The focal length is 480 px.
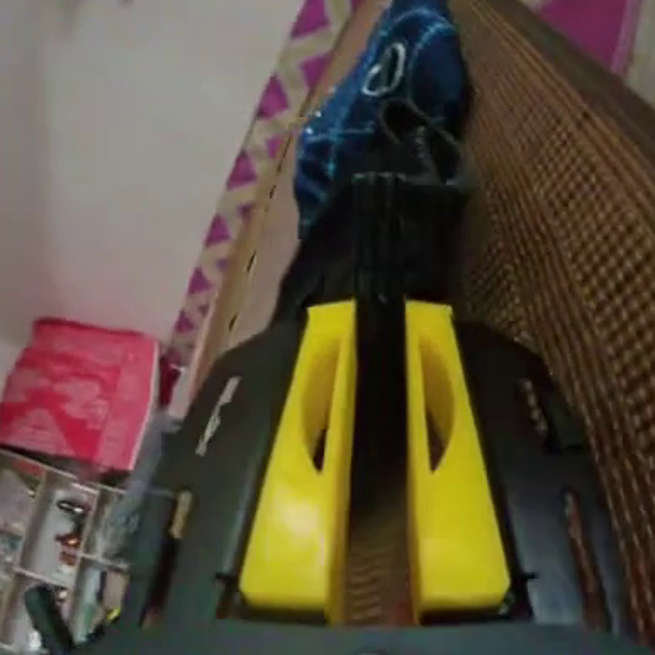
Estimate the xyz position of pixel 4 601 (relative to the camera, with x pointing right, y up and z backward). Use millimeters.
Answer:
(-2234, -1849, -2596)

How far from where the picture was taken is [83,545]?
3.03m

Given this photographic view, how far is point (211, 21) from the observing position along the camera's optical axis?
1.94 m

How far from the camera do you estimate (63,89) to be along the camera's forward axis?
219.7cm

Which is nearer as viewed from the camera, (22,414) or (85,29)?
(85,29)

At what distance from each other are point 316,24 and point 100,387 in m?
2.80

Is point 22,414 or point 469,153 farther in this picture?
point 22,414

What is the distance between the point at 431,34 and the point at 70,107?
256.9 cm

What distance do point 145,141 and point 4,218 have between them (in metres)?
1.30

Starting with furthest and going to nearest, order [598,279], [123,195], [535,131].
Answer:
[123,195] > [535,131] > [598,279]

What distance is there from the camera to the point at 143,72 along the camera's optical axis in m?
2.14

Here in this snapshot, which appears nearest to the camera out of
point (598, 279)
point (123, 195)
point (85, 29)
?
point (598, 279)

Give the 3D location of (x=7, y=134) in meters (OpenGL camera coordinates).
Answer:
(-1.924, 1.094, -2.390)

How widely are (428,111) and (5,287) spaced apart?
391.7cm

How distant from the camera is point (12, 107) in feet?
7.43

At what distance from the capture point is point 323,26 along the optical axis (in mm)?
1926

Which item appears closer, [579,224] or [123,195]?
[579,224]

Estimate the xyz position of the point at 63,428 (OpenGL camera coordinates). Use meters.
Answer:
(-1.893, -0.724, -3.164)

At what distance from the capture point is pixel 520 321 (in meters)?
0.23

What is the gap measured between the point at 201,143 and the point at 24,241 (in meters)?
1.58

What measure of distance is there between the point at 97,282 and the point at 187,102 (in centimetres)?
157.2

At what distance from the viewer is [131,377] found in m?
3.43

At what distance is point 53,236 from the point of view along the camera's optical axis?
294.9 centimetres
